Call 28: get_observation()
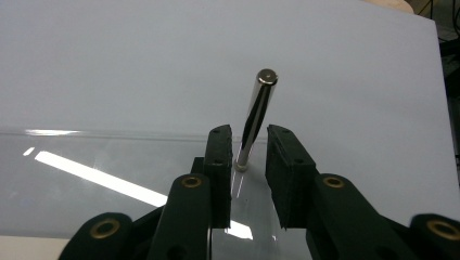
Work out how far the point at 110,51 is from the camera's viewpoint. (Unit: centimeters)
The camera depth at the point at 110,51 is 16.0 cm.
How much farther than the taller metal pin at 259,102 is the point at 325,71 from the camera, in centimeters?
Along the depth axis, the point at 325,71 lies beyond the taller metal pin at 259,102 by 10.0 cm.
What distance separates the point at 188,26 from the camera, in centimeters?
Looking through the camera, the point at 188,26 is about 17.6 cm away.
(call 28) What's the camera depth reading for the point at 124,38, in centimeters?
From the look of it, the point at 124,38 is 16.6 cm from the camera.
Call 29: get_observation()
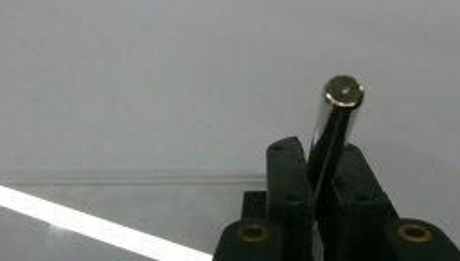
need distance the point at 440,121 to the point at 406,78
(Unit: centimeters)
As the crow flies, the point at 440,121 to the point at 406,78 is 2.0 cm.
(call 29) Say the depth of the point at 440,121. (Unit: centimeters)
The depth of the point at 440,121 is 12.7 cm.
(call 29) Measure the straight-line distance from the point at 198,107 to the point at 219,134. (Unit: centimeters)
Measured point to point, the point at 198,107 and the point at 219,134 are 1.3 cm apart.
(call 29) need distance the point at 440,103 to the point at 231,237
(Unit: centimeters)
The Euclidean distance from the point at 440,103 to the point at 231,237 measures 10.0 cm.
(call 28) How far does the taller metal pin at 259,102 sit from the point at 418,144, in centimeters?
The distance separating the point at 418,144 and the taller metal pin at 259,102 is roughly 12.9 cm.
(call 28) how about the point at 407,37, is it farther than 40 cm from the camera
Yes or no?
no
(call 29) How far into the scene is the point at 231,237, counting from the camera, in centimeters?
The point at 231,237 appears at a camera distance of 6.9 cm.
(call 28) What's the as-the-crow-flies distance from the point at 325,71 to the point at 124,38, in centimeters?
A string stretched from the point at 325,71 to the point at 124,38 would measure 14.3 cm.
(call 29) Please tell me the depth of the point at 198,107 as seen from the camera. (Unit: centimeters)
Along the camera's viewing axis, the point at 198,107 is 13.8 cm out.
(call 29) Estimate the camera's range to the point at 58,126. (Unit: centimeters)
In camera coordinates, the point at 58,126 has a depth of 14.0 cm.
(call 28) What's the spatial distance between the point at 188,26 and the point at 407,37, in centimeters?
A string stretched from the point at 188,26 to the point at 407,37 would measure 17.0 cm.
